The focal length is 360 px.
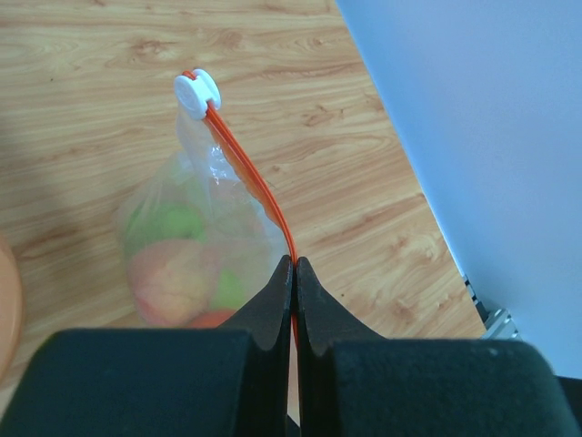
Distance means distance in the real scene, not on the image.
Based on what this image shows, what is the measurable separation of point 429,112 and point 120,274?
54.5cm

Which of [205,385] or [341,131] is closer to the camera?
[205,385]

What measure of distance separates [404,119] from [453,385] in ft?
2.24

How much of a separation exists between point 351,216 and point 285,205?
10.9 centimetres

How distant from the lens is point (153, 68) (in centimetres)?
41.5

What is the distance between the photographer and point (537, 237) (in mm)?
558

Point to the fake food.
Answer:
[177, 269]

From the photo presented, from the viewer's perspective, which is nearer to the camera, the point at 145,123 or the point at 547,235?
the point at 145,123

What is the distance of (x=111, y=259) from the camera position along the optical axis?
0.34 meters

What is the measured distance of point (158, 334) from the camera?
0.03 meters

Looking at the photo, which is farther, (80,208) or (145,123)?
(145,123)

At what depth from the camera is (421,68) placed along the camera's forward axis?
603mm

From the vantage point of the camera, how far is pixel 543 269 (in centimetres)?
56.8

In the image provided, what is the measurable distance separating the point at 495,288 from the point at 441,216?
6.31 inches

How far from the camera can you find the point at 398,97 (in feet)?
2.13

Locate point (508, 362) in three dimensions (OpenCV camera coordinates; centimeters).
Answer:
(1.9, 1.3, 3.1)

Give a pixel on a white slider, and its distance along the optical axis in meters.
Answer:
[197,91], 0.124 meters

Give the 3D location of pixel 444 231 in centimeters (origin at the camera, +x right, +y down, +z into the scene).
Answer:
(28.1, 2.0, 67.6)

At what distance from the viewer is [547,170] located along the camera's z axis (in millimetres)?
516
